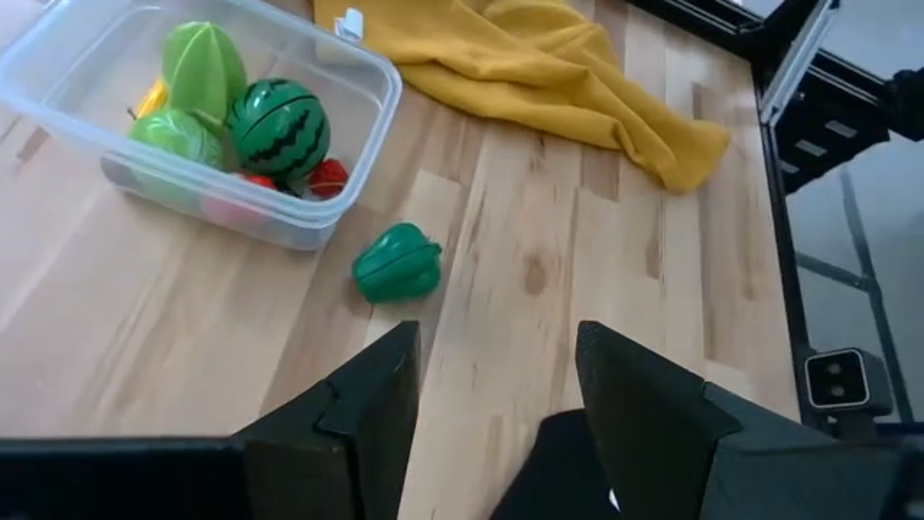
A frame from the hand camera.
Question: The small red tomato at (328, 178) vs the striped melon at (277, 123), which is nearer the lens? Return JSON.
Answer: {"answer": "striped melon"}

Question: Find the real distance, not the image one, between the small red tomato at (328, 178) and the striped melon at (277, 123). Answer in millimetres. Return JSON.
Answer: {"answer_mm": 52}

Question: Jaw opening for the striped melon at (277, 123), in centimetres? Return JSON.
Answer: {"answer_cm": 5.7}

